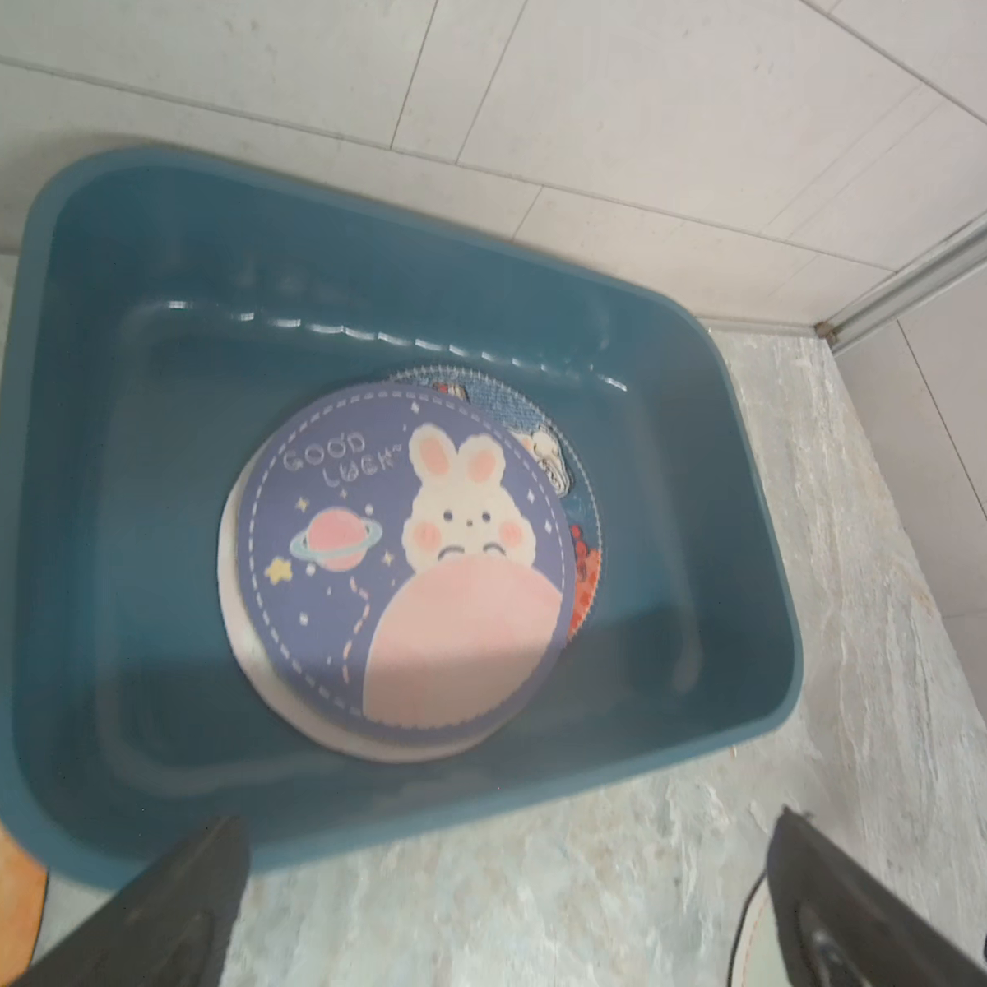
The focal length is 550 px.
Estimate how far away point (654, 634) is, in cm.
34.4
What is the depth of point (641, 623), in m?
0.34
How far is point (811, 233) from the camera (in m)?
0.46
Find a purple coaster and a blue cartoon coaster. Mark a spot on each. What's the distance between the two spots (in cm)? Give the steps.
Purple coaster: at (401, 546), depth ≈ 26.9 cm
Blue cartoon coaster: at (456, 382), depth ≈ 32.2 cm
Gap in the image plane ≈ 8.9 cm
Depth gap = 32.2 − 26.9 = 5.3 cm
Total distance = √(gap in the image plane² + depth gap²) = √(8.9² + 5.3²) = 10.4 cm
